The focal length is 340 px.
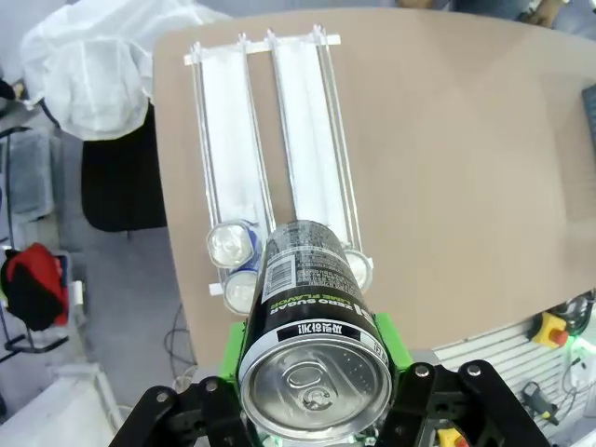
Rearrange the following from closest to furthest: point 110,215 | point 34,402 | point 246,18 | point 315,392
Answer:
point 315,392
point 246,18
point 110,215
point 34,402

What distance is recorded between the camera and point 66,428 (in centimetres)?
103.8

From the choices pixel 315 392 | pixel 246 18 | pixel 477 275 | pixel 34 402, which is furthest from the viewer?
pixel 34 402

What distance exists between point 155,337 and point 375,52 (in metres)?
1.43

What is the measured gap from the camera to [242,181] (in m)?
0.48

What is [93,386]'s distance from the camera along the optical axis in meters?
1.35

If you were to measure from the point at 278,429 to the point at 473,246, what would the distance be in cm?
50.8

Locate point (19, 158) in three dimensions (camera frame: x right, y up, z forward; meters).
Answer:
(-1.309, 0.374, 1.110)

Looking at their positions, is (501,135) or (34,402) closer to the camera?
(501,135)

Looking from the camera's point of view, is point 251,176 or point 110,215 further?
point 110,215

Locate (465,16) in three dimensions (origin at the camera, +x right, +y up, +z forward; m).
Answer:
(0.305, 0.426, 0.489)

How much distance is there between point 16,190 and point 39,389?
3.736ft

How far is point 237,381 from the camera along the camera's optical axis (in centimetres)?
10.9

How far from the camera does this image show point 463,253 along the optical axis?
1.706ft

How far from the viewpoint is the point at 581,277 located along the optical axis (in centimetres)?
54.9

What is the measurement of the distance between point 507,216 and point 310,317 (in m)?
0.55

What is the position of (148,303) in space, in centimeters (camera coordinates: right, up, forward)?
(-70.5, -28.3, 139.1)

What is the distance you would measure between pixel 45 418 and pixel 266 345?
156.6 cm

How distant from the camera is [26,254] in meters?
1.07

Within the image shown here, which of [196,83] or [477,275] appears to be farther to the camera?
[477,275]

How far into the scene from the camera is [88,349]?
1.38 meters

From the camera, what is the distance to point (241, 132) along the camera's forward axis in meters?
0.47

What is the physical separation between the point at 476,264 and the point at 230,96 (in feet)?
1.58
